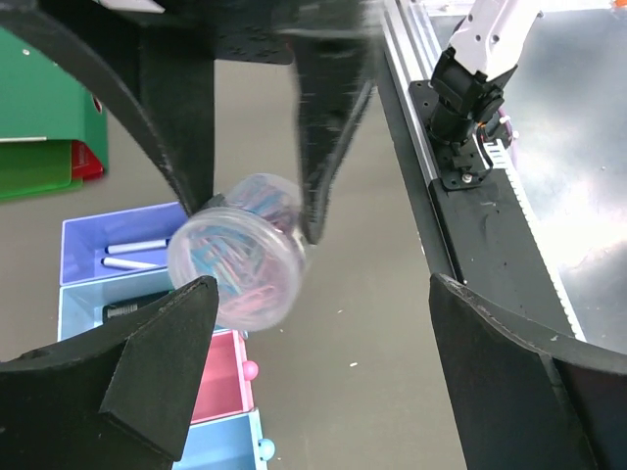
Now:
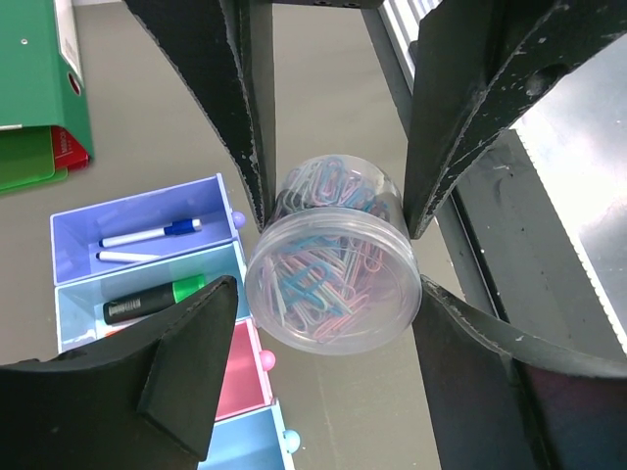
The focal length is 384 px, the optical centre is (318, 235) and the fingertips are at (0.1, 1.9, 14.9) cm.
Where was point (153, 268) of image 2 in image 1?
[151, 276]
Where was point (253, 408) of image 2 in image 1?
[230, 414]
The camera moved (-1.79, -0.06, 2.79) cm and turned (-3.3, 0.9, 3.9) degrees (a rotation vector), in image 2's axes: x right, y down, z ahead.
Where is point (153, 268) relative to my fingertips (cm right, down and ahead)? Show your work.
Match in image 1: (151, 276)
Lens distortion: small
Without the rotation = (151, 276) rotated by (3.3, -0.9, -3.9) degrees = (147, 265)
Shift in x = 147 − 153 = -6 px, too small to triangulate
Depth ≈ 35.9 cm
Right of the camera ≈ -15.6 cm
Down from the camera ≈ 3.1 cm
From the fingertips = (right, down, depth) − fingertips = (-15.6, 3.1, 35.9) − (0.1, 1.9, 14.9) = (-15.7, 1.2, 21.0) cm
Is that point where the fingertips would close? no
